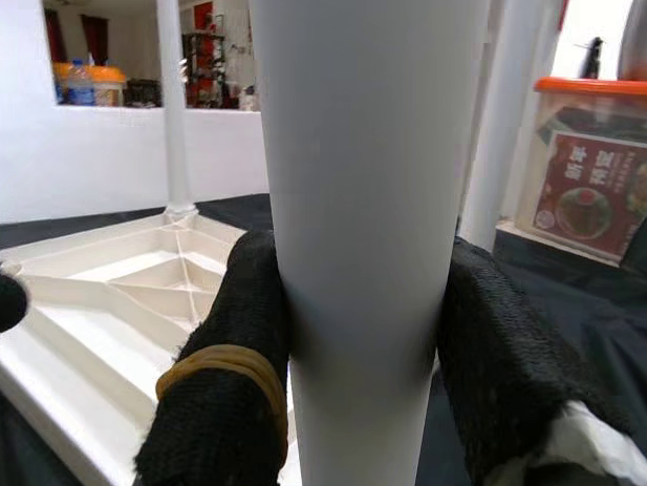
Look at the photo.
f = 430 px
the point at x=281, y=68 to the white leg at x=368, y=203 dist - 2.3 cm
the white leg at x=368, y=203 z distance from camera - 6.1 cm
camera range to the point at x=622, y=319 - 49.7 cm
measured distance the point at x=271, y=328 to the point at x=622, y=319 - 56.6 cm
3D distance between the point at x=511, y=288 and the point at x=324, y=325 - 3.2 cm
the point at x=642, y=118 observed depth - 59.5 cm
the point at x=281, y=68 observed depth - 6.0 cm
